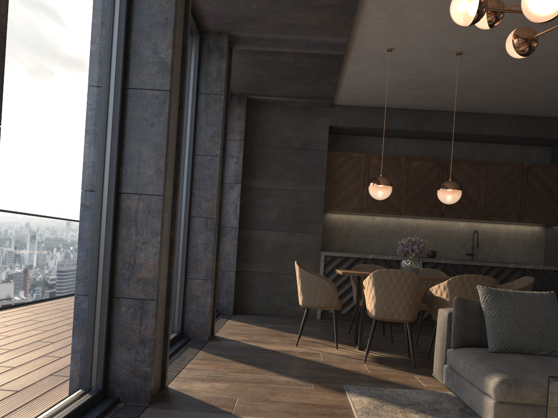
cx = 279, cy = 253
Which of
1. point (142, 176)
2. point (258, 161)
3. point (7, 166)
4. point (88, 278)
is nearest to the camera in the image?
point (7, 166)

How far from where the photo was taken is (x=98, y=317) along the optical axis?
2684 mm

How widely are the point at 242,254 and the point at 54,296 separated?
4.77 m

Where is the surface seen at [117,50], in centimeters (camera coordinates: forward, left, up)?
(269, 90, 114)

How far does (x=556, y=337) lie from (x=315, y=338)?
260cm

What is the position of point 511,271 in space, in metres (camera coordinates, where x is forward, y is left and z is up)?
(6.69, -3.24, -0.25)

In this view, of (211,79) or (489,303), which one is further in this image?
(211,79)

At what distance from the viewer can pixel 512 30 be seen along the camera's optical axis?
4346 mm

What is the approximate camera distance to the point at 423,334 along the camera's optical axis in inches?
237

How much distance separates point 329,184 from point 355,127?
2.90ft

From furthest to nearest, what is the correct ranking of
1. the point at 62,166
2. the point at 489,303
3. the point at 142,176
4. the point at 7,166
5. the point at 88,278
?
the point at 489,303 → the point at 142,176 → the point at 88,278 → the point at 62,166 → the point at 7,166

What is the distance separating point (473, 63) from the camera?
16.8 feet

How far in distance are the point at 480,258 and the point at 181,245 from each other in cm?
484

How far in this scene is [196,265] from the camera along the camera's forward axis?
4669mm

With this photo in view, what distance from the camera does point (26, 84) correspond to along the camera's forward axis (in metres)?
1.84

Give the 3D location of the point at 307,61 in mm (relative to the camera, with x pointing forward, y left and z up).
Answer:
(5247, -306, 2088)

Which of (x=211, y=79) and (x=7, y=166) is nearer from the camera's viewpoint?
(x=7, y=166)

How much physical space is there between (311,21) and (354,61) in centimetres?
110

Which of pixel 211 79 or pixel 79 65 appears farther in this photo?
pixel 211 79

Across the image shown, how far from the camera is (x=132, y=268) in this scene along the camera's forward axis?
2.76m

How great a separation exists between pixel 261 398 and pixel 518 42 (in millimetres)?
2775

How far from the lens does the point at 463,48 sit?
4775mm

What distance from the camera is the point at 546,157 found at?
286 inches
